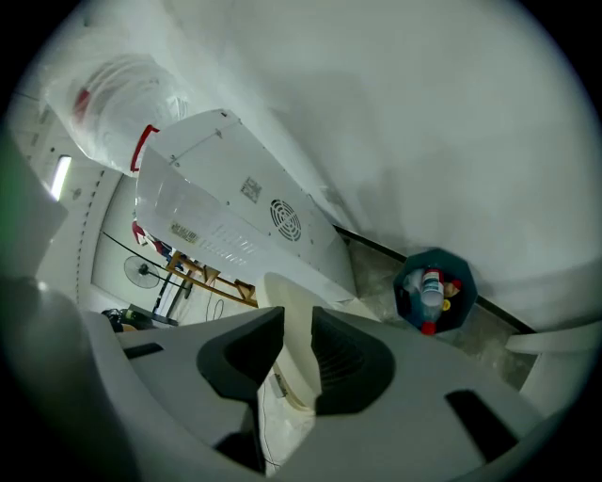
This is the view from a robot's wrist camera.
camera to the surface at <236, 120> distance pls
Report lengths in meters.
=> 0.302 meters
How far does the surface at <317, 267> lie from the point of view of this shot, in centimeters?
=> 39.2 centimeters
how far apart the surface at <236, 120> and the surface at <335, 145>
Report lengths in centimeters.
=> 27.7 centimeters
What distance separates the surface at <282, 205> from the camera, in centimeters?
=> 35.8 centimeters
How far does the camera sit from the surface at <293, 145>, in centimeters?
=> 38.5 centimeters
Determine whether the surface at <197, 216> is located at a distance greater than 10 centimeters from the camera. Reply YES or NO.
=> YES
